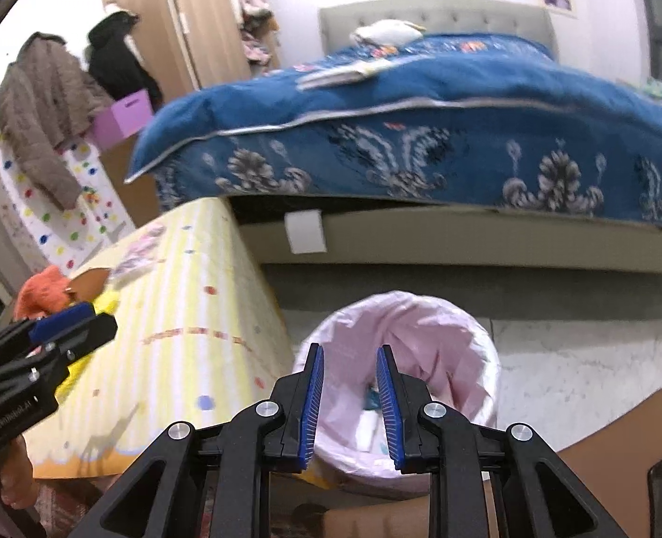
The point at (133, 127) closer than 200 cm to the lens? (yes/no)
yes
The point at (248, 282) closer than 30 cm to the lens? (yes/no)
no
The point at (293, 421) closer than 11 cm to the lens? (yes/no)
yes
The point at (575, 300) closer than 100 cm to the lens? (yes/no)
yes
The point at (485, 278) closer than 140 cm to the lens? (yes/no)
yes
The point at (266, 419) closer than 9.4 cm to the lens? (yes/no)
yes
